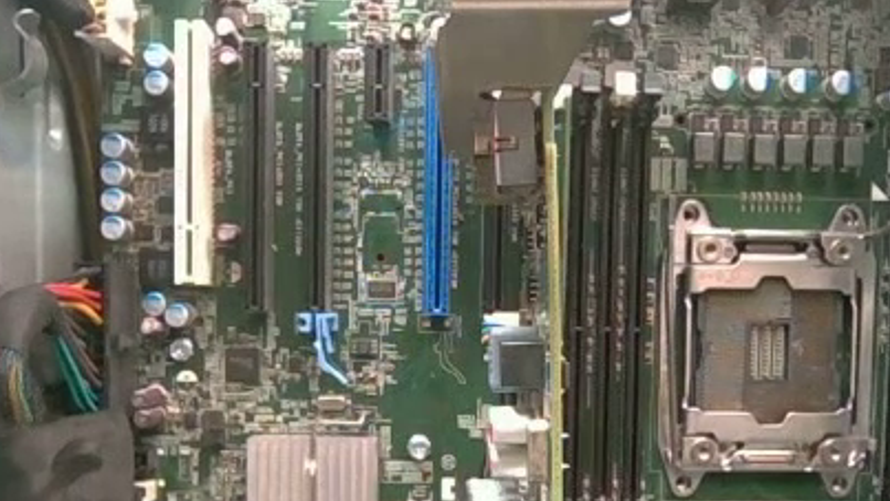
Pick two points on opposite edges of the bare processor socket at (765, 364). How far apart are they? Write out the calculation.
Physical size: about 8.4 cm
Endpoints: (762, 471), (770, 231)
Apparent size = sqrt((770 - 762)^2 + (471 - 231)^2) = 240 px
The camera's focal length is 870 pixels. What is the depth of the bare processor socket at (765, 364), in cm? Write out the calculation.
Distance = focal length * physical size / apparent size = 870 * 8.4 / 240 = 30.4 cm
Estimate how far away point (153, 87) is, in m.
0.29
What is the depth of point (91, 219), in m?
0.29
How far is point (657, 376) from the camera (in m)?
0.30
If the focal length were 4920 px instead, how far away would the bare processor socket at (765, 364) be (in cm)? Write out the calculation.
Distance = focal length * physical size / apparent size = 4920 * 8.4 / 240 = 172.2 cm
